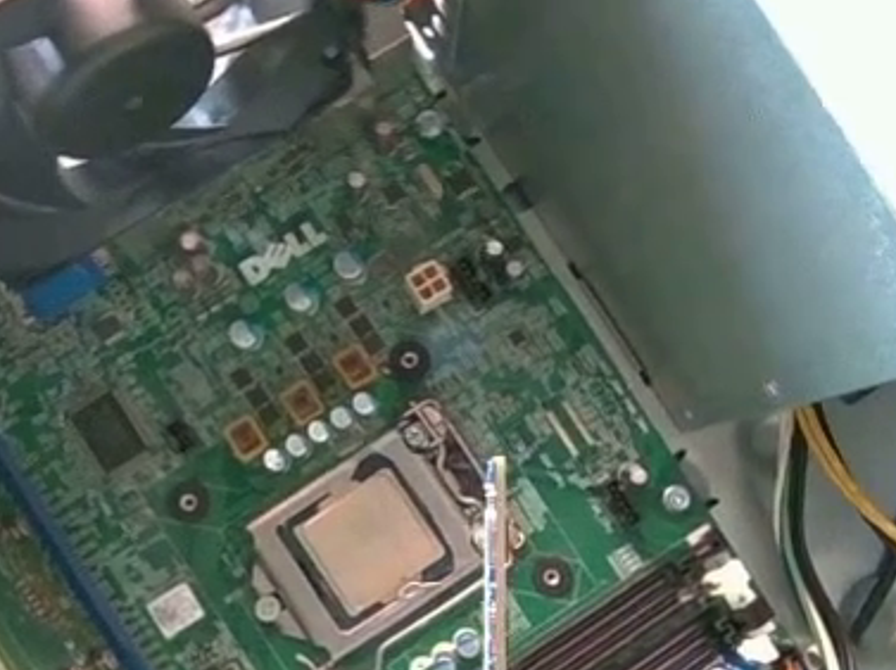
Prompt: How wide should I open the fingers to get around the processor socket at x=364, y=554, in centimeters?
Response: 6.0 centimeters

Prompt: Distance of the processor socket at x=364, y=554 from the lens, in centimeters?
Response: 26.5 centimeters

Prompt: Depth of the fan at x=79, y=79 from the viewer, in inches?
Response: 6.3 inches

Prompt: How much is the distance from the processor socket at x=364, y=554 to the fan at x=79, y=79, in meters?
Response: 0.145 meters

